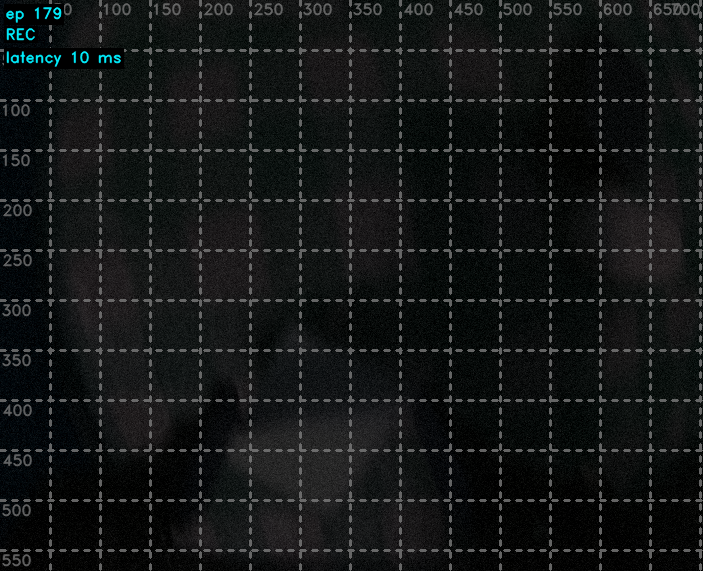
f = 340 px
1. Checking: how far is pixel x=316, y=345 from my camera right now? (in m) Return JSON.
{"result_m": 0.104}
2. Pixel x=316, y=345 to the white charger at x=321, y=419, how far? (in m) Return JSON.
{"result_m": 0.025}
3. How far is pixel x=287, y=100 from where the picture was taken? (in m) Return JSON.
{"result_m": 0.119}
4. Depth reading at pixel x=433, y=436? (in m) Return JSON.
{"result_m": 0.091}
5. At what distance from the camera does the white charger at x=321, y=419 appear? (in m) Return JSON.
{"result_m": 0.104}
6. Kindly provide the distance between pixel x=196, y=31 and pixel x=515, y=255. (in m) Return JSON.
{"result_m": 0.170}
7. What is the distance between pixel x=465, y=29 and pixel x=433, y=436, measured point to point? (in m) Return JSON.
{"result_m": 0.164}
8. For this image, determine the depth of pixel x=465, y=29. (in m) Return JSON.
{"result_m": 0.115}
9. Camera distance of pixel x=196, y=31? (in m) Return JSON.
{"result_m": 0.108}
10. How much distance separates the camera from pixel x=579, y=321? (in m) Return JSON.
{"result_m": 0.131}
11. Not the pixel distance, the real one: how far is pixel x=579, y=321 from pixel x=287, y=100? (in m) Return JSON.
{"result_m": 0.159}
